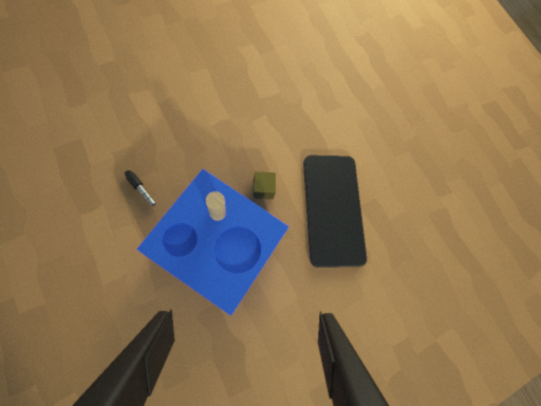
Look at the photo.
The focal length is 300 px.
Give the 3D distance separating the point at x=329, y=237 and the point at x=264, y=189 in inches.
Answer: 3.8 inches
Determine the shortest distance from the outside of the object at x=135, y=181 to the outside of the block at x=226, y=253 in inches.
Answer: 1.4 inches
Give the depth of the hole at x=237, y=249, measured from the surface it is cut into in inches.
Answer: 0.2 inches
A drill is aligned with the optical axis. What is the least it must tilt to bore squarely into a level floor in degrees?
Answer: 18 degrees
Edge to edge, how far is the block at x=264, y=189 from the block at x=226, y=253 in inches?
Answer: 0.9 inches
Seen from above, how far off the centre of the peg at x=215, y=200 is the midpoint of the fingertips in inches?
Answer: 3.6 inches
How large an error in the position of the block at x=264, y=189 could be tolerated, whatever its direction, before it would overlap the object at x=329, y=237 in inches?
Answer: 1.6 inches
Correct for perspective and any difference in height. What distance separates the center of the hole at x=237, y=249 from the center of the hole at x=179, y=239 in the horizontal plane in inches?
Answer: 2.2 inches
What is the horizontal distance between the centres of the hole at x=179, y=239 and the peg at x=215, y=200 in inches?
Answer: 1.7 inches
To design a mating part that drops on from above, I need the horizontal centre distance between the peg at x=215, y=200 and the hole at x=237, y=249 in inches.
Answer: 1.6 inches
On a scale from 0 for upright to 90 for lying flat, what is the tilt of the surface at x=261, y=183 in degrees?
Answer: 90 degrees
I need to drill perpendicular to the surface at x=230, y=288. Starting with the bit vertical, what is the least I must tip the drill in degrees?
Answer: 0 degrees
